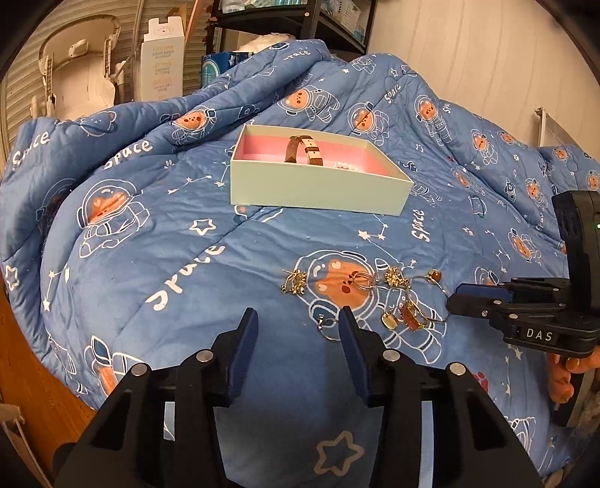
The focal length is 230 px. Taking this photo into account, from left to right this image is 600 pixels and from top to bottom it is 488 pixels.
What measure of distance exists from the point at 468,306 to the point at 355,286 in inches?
3.90

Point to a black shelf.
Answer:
[300,22]

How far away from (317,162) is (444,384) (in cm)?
24.1

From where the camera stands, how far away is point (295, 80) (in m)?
0.420

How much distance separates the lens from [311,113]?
1.231ft

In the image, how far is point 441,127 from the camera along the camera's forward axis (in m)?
0.434

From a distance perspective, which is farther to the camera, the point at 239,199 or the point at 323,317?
the point at 239,199

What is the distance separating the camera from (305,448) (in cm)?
8.2

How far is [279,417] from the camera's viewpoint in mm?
92

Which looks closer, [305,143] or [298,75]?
[305,143]

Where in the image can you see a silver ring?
(362, 280)

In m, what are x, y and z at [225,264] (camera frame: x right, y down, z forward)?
(-0.053, 0.009, 0.160)

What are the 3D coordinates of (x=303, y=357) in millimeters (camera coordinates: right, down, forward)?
(2, 58, 119)

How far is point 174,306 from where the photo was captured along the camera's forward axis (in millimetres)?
124

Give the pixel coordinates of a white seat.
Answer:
(75, 67)

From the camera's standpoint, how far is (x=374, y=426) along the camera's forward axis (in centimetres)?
9.1

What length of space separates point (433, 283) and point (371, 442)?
150mm

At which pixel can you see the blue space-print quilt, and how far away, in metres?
(187,233), 0.175 metres

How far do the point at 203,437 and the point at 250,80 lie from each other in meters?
0.467

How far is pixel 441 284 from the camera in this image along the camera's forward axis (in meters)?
0.187

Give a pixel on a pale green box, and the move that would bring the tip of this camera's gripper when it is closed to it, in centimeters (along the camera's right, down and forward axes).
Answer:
(319, 185), offset (2.0, -10.2, 9.2)

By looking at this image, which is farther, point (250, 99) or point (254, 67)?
point (254, 67)

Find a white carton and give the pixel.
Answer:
[162,56]
